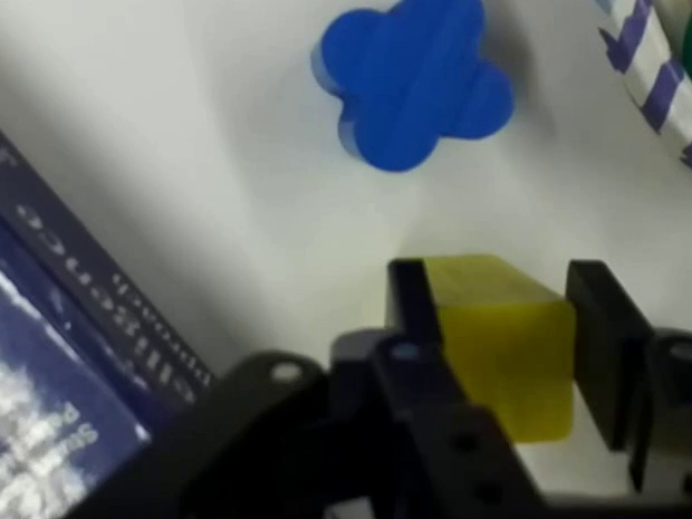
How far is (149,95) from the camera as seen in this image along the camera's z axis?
211 mm

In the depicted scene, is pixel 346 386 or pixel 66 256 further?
pixel 66 256

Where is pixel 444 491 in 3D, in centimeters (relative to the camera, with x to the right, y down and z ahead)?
(1.1, 2.5, 9.0)

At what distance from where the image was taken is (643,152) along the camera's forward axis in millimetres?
227

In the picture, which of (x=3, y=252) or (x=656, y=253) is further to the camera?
(x=656, y=253)

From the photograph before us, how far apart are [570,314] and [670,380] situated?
44mm

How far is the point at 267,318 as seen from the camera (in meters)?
0.226

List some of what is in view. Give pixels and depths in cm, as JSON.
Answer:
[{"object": "blue flower-shaped block", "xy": [414, 76], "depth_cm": 17.8}, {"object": "yellow cube", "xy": [508, 365], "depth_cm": 16.3}, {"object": "patterned bowl", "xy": [663, 93], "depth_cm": 18.6}]

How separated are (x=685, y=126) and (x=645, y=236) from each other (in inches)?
1.99

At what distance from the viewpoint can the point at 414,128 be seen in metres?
0.182

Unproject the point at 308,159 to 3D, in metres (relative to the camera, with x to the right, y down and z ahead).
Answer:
(-0.010, -0.027, 0.218)

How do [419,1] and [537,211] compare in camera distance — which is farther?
[537,211]

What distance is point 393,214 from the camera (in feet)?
0.733

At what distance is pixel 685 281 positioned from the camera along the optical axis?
0.234 metres

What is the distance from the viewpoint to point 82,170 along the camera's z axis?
21.3 cm

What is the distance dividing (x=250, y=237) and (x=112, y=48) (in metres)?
0.060

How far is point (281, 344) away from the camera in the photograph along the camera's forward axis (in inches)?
8.95

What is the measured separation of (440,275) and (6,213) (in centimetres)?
9.7
